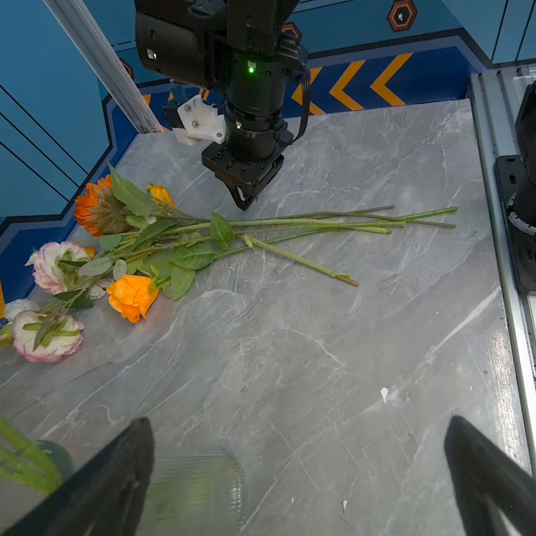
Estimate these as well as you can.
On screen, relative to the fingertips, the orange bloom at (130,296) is higher.
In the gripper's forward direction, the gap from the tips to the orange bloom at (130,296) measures 11.2 in.
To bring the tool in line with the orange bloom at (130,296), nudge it left.
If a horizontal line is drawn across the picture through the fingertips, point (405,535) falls below it.
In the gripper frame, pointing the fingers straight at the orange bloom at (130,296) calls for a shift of 8.8 in left and 5.2 in down.
